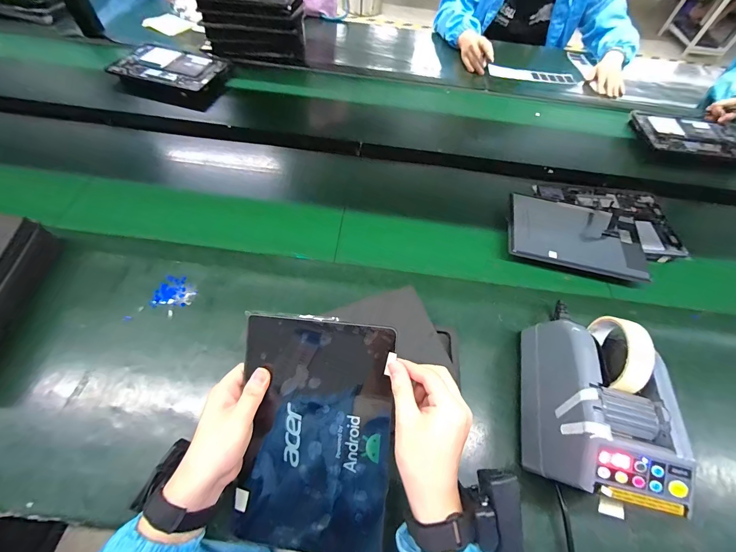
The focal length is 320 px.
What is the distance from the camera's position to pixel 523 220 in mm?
613

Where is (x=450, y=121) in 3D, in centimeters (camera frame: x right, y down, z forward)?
(27.7, -52.1, 108.0)

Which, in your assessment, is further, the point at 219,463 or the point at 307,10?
the point at 307,10

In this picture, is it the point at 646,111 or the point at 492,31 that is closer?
the point at 646,111

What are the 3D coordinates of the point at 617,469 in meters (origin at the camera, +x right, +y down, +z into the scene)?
(0.245, 0.191, 0.315)

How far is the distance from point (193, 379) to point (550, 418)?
18.76 inches

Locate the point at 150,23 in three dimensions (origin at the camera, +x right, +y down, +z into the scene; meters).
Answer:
(-0.649, -0.750, 0.952)

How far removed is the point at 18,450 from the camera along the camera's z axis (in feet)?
1.34

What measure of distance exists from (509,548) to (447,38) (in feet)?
4.17

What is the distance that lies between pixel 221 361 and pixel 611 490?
1.603 feet

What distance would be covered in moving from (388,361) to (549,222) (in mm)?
479

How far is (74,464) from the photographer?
15.76 inches

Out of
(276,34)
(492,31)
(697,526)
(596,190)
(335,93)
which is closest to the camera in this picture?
(697,526)

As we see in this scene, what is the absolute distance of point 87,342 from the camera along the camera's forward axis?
465 mm

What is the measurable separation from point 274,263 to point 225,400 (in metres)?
0.26

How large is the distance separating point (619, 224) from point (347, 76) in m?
0.84

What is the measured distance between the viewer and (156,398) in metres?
0.44

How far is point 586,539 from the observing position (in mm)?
402

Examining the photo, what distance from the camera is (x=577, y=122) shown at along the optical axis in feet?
3.01

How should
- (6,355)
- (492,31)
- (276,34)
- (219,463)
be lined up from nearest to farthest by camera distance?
(219,463) → (6,355) → (276,34) → (492,31)

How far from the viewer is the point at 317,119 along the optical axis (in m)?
1.11

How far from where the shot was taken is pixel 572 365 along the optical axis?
1.226 ft

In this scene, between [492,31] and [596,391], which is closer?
[596,391]
